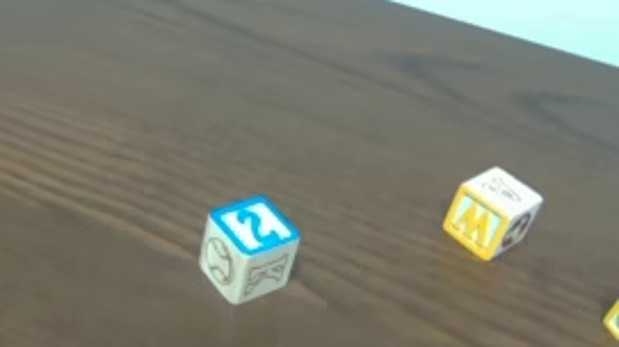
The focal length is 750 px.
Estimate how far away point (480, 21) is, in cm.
60.1
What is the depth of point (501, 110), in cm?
48.1
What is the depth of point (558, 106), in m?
0.499
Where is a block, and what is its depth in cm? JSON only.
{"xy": [250, 240], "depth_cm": 30.3}
